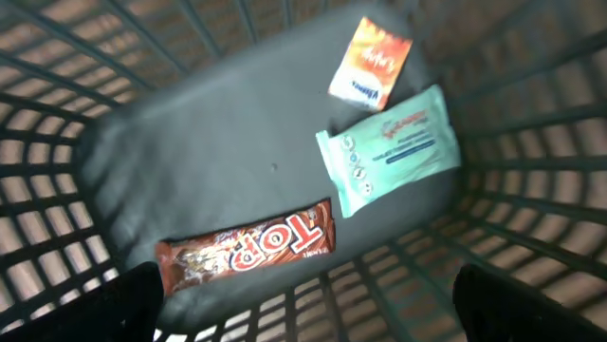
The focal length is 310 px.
gripper to the basket at (66, 66): go left or go right? Tell me briefly. -> Going by the photo, left.
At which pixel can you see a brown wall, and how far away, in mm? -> I can't answer that: there isn't a brown wall in the photo.
Where in the image can you see a small orange sachet? -> (371, 63)
